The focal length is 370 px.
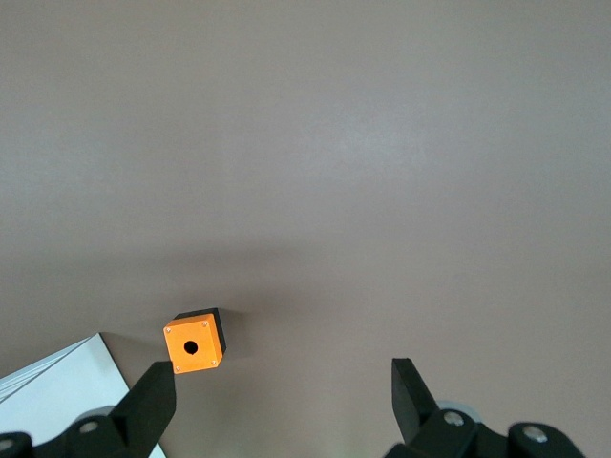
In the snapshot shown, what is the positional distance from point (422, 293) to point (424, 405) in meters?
0.535

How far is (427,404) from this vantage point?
11.4 cm

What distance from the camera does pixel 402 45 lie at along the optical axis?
0.573 meters

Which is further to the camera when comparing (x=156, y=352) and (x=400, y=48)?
(x=156, y=352)

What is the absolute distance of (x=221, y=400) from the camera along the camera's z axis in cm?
65.1

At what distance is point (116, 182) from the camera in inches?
23.69

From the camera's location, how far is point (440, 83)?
580 mm

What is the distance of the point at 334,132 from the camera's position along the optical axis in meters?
0.591

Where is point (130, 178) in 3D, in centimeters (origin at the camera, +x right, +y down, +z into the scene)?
(-29.0, -8.5, 60.1)

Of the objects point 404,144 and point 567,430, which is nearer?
point 404,144

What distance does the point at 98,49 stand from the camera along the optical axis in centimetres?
57.5

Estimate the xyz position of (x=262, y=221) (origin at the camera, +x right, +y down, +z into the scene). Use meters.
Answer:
(-0.075, -0.014, 0.610)

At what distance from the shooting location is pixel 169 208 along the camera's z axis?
60.7 cm

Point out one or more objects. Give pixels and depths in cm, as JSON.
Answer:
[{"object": "orange cube", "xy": [196, 347], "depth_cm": 58.4}]

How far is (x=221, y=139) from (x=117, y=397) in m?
0.458

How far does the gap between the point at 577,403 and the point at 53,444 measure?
31.82 inches

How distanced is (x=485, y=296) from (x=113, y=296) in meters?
0.633

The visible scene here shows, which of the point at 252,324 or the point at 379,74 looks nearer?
the point at 379,74
